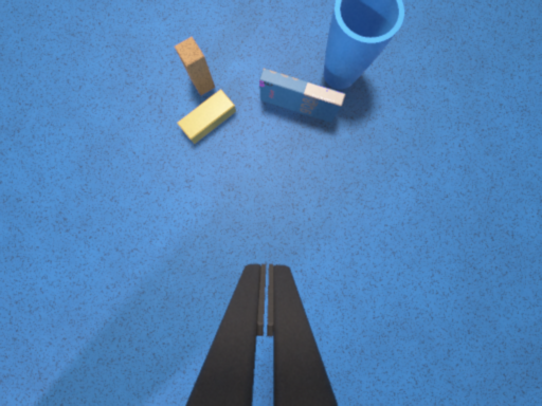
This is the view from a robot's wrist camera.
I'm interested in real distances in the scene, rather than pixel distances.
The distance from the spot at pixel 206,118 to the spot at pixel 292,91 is 101 millimetres.
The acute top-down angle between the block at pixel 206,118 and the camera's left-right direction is 40 deg.
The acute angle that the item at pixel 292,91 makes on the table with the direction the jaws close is 16 deg.
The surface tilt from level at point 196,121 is 0 deg.
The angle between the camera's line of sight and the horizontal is 84 deg.
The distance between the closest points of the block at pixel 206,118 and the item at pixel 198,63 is 15 millimetres.
